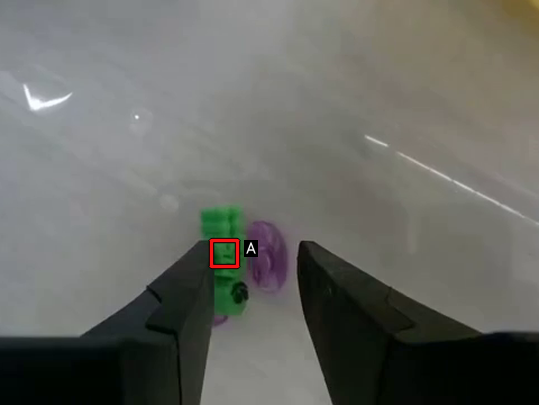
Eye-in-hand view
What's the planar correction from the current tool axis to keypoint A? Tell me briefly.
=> 12 millimeters left and 0 millimeters up.
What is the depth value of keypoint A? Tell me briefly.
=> 113 millimeters, roughly.
